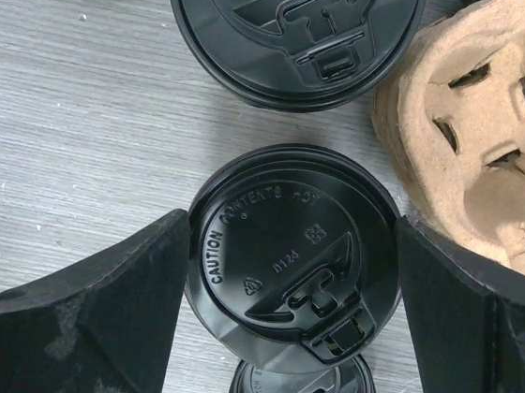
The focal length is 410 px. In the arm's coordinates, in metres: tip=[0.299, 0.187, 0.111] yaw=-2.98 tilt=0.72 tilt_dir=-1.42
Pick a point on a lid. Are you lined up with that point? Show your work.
Lid: at (298, 14)
Spot straight below the gripper: (292, 222)
Offset right in the image: about 0.003 m
Offset up in the image: about 0.073 m
Image right, in the arm's axes = (cos(yaw), sin(yaw)) = (cos(-2.98), sin(-2.98)) = (-0.987, -0.161)
Image up, in the arm's axes = (-sin(yaw), cos(yaw)) = (0.161, -0.987)
Move = offset right * image right + offset up * image up = 0.003 * (-0.987, -0.161) + 0.073 * (0.161, -0.987) = (0.009, -0.073) m
New position = tip + move = (0.299, 0.187) + (0.009, -0.073) = (0.308, 0.114) m
Length of the move = sqrt(0.009^2 + (-0.073)^2) = 0.074 m
Lined up (within 0.02 m)? 0.074 >= 0.02, so no
